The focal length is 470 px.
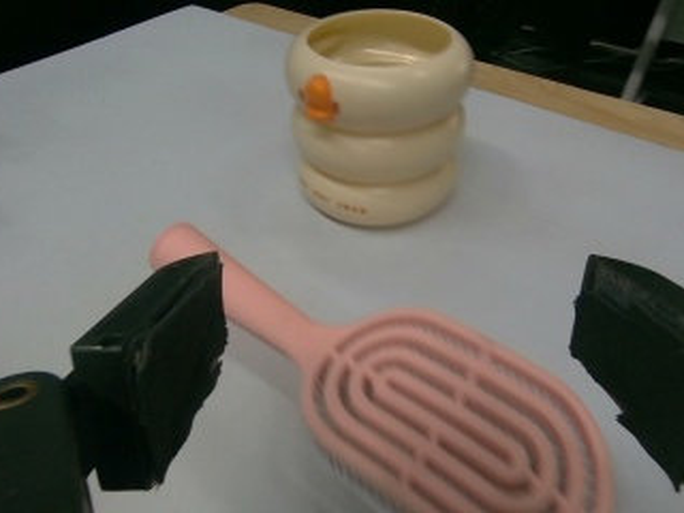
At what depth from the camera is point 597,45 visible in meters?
1.54

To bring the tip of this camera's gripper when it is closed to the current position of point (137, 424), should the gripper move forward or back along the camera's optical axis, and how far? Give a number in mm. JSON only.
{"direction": "back", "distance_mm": 47}

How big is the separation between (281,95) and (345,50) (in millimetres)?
143

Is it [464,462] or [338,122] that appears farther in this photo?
[338,122]

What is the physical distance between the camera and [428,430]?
6.60 inches

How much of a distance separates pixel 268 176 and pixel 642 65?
5.015ft

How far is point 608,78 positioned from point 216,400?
1885 mm

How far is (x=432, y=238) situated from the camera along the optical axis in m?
0.28

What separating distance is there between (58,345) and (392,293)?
0.17m

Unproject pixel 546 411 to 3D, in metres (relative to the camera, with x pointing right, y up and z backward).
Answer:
(0.075, -0.057, -0.169)

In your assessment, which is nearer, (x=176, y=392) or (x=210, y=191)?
(x=176, y=392)

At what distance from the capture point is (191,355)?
3.08 inches

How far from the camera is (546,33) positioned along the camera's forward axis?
171.8 cm

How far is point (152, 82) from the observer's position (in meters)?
0.43

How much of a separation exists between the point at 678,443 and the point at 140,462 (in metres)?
0.08

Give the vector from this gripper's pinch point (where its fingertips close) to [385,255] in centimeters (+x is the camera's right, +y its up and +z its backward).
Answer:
(1.4, 0.7, -15.6)

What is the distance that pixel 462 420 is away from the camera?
0.17 m

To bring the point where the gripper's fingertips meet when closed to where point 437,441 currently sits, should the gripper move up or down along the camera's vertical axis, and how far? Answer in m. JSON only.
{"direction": "down", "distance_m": 0.059}

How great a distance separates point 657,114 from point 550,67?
5.045 feet

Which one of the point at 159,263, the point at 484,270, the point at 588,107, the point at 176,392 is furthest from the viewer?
the point at 588,107

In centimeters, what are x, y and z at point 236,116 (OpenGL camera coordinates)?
(-8.7, 11.6, -38.6)

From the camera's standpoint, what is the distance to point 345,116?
0.753 feet

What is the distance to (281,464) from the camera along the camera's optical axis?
0.622 ft

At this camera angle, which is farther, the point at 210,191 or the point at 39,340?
the point at 210,191

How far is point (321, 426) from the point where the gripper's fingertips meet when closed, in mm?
90

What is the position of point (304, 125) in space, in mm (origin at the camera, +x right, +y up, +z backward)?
(-20, 72, -256)

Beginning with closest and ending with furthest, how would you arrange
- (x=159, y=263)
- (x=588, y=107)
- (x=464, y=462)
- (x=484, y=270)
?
(x=464, y=462) < (x=159, y=263) < (x=484, y=270) < (x=588, y=107)
